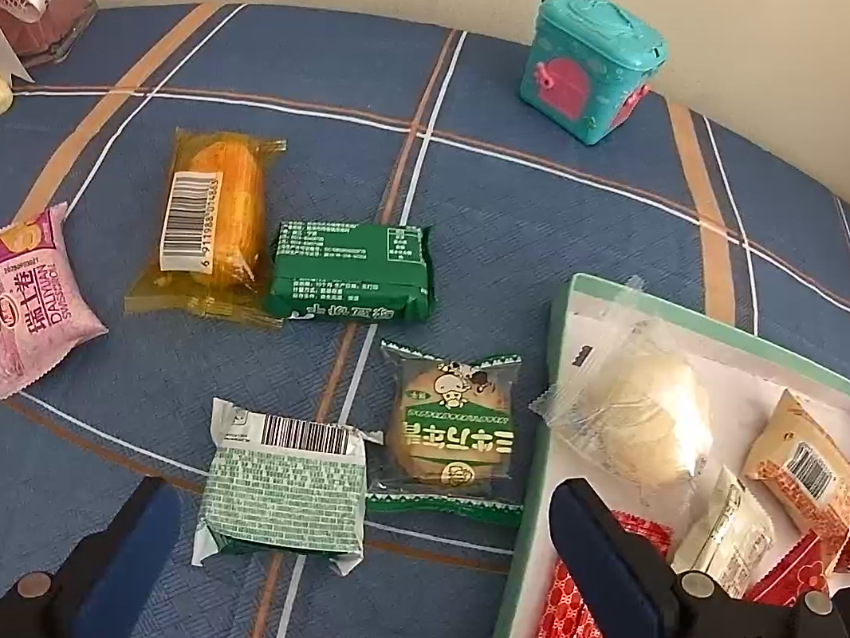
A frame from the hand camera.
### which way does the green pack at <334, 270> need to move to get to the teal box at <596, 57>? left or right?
Right

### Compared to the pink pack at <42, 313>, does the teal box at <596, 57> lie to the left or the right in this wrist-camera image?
Right

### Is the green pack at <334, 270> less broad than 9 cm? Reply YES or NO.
YES

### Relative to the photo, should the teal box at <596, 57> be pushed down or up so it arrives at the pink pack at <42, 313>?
Down

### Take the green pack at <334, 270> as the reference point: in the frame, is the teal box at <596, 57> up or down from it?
Up

